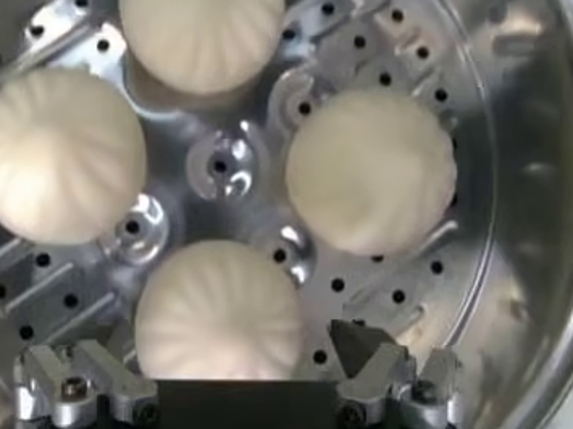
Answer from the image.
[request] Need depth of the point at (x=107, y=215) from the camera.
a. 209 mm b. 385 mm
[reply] a. 209 mm
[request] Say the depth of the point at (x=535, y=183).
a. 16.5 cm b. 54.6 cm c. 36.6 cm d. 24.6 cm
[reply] d. 24.6 cm
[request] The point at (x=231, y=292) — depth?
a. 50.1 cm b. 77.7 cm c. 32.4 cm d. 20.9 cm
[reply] d. 20.9 cm
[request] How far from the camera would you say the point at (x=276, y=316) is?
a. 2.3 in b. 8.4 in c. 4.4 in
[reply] b. 8.4 in
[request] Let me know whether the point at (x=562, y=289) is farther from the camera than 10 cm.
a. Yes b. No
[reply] a. Yes
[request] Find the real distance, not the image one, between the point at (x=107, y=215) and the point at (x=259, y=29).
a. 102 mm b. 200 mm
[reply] a. 102 mm
